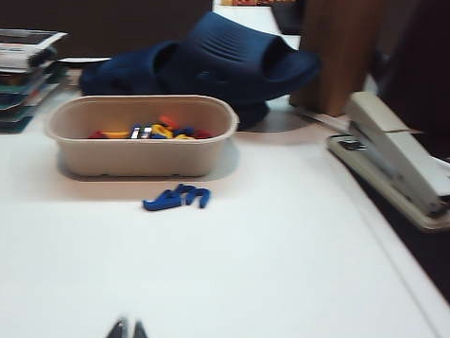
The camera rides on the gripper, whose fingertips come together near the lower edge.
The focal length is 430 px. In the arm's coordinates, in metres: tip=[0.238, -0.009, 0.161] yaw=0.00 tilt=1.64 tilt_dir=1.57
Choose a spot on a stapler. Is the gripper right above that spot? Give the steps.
Stapler: pixel (396, 161)
Going straight down, the gripper lands: below the picture
Error right in the picture ~ 0.202 m
Error up in the picture ~ 0.275 m
Picture right, in the arm's axes = (cos(yaw), sin(yaw)) = (cos(0.00), sin(0.00)) = (1.000, 0.000)
Picture up, in the arm's axes = (-sin(yaw), cos(yaw)) = (0.000, 1.000)
Move = error right * picture right + error up * picture up = 0.202 * (1.000, 0.000) + 0.275 * (0.000, 1.000) = (0.202, 0.275) m
New position = tip + move = (0.238, -0.009) + (0.202, 0.275) = (0.440, 0.266) m
Length of the move = sqrt(0.202**2 + 0.275**2) = 0.341 m
Lined up (within 0.02 m)? 0.341 >= 0.02, so no
